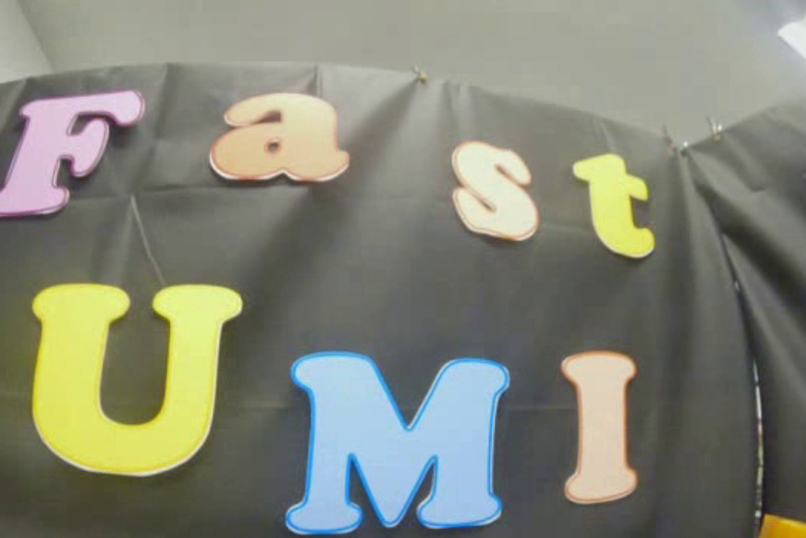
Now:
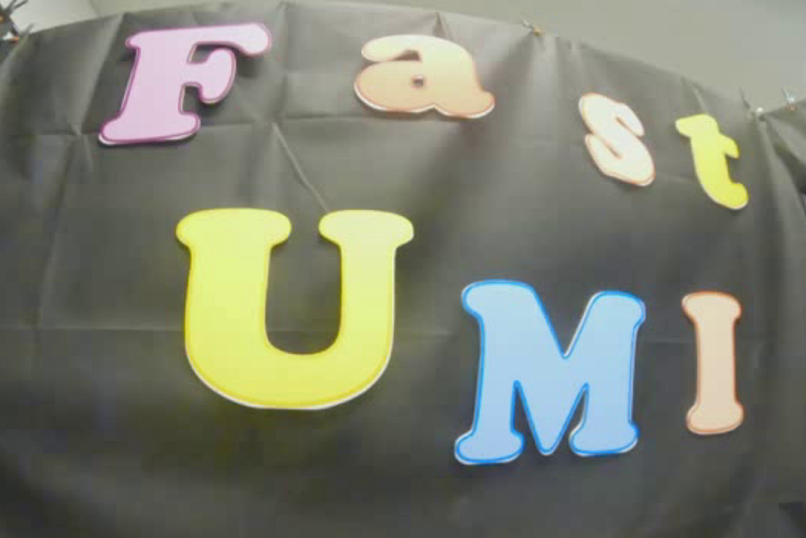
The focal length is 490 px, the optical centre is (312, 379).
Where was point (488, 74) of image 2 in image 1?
[351, 131]
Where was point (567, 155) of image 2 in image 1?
[430, 213]
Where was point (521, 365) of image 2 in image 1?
[357, 438]
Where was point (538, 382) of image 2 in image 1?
[377, 455]
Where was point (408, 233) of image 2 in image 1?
[237, 307]
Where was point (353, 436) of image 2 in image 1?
[189, 500]
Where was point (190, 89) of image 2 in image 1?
[65, 162]
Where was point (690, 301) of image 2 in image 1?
[571, 362]
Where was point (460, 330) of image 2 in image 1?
[292, 403]
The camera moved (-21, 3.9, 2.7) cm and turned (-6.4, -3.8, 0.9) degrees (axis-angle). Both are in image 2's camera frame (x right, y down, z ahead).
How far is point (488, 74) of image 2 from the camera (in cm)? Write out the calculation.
In image 1: (351, 131)
Lens distortion: too large to triangulate
Depth by eye ≈ 71.2 cm
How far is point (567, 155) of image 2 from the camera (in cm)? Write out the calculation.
In image 1: (430, 213)
Lens distortion: too large to triangulate
Depth by eye ≈ 71.9 cm
